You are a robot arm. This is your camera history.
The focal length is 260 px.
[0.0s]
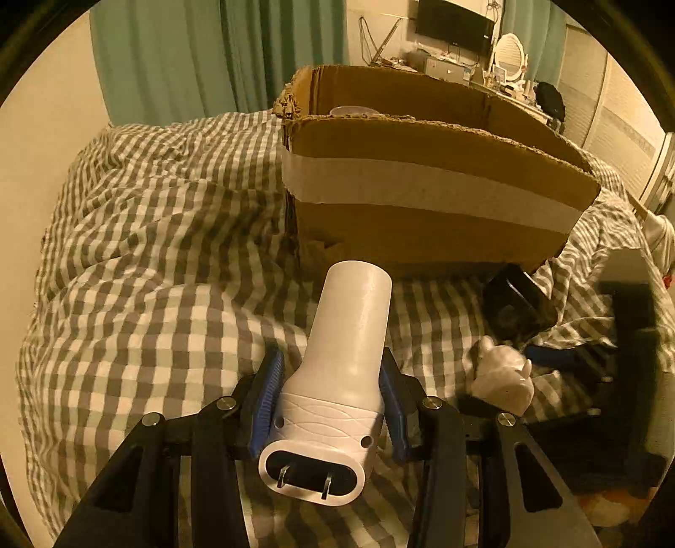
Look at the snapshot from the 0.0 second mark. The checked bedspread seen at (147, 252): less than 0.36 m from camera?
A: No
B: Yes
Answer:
B
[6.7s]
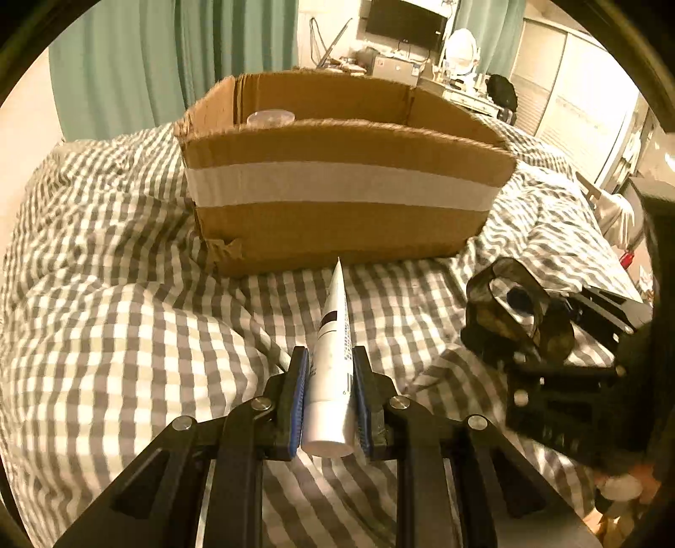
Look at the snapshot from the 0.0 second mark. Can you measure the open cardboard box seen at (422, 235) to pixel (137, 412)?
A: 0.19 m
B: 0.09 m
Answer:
A
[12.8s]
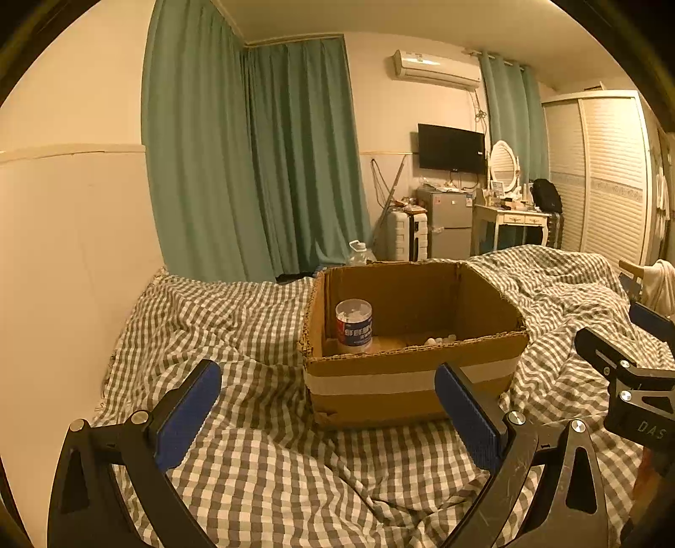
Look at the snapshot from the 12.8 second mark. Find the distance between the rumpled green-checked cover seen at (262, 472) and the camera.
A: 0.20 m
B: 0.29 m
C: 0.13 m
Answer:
A
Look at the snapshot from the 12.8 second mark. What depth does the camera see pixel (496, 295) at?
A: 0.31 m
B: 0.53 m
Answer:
A
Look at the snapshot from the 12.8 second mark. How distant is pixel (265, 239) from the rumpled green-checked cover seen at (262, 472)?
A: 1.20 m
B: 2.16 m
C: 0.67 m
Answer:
B
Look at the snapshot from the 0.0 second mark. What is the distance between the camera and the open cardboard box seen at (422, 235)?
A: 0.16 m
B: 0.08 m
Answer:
A
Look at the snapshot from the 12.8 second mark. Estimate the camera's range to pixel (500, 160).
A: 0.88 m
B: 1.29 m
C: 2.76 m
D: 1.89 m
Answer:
D
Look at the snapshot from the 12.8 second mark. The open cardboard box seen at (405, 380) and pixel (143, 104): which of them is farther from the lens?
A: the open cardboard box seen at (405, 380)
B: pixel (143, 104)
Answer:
B
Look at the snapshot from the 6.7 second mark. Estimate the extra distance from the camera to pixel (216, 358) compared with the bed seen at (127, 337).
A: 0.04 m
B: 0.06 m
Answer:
A
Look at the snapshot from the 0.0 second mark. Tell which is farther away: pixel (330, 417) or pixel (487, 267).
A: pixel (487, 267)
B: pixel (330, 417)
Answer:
A
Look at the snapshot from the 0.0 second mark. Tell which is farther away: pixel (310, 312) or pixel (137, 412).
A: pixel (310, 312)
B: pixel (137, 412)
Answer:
A
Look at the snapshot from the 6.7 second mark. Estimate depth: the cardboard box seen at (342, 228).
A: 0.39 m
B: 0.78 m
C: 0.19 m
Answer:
C
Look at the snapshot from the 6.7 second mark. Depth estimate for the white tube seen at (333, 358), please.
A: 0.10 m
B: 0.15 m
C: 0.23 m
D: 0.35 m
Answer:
A
